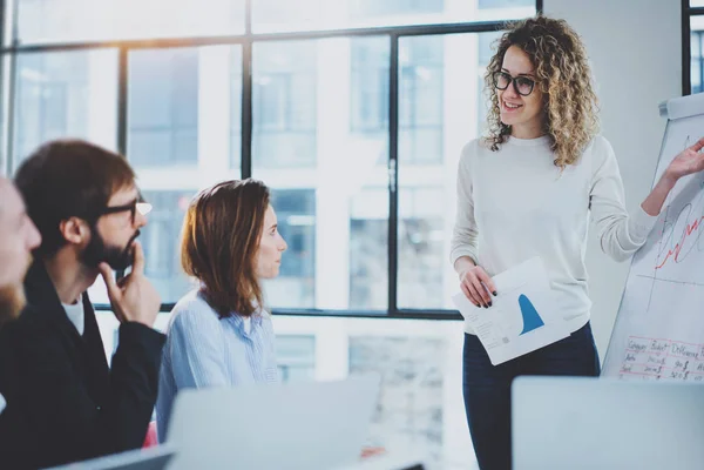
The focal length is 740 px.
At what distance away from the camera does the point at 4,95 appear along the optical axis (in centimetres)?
409

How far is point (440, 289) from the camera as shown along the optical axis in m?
4.11

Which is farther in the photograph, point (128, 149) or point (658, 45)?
point (128, 149)

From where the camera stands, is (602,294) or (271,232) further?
(602,294)

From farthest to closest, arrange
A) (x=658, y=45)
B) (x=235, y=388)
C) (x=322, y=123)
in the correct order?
(x=322, y=123) → (x=658, y=45) → (x=235, y=388)

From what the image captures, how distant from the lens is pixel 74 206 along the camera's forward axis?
1398 mm

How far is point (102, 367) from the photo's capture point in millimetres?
1502

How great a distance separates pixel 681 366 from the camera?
1868mm

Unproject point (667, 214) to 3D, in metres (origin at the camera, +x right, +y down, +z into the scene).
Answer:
(0.85, -0.06, 2.01)

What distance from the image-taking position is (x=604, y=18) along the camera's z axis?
296 cm

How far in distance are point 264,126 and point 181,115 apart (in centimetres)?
136

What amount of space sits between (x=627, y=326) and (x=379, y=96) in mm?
2011

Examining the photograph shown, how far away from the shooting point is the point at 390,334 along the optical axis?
5.03 metres

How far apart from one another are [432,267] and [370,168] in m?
0.79

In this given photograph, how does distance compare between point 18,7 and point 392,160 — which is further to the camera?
point 18,7

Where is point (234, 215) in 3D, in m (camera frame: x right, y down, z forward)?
(-0.29, -0.05, 1.79)

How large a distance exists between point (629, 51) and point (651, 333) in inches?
55.8

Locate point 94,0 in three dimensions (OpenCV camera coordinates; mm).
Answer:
(-1433, -1303, 4133)

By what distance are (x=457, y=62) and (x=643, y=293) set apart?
2.01 meters

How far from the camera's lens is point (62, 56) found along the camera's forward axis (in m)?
5.12

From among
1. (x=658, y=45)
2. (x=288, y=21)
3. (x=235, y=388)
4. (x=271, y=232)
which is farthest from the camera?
(x=288, y=21)

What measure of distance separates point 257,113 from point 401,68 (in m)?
0.73

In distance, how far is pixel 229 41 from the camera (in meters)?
3.51
